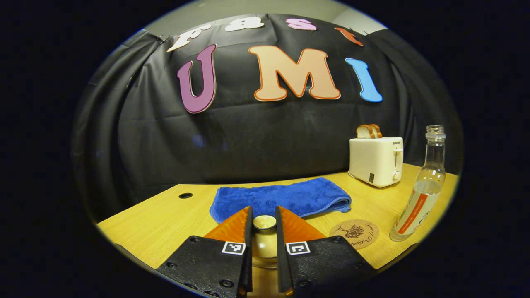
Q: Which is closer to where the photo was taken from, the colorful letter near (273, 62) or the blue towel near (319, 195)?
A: The blue towel.
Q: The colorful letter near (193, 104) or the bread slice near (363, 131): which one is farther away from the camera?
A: The colorful letter.
